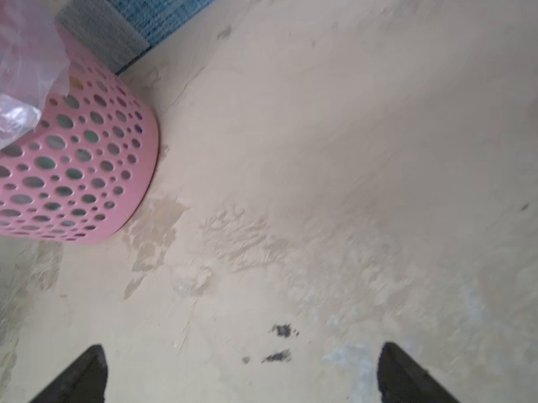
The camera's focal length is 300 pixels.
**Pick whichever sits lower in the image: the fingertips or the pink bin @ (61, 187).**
the fingertips

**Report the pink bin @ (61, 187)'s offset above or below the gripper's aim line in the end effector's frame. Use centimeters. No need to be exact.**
down 3

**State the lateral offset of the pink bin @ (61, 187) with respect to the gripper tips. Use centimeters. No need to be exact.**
left 16

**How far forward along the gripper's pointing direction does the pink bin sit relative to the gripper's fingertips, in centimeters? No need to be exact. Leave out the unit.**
19

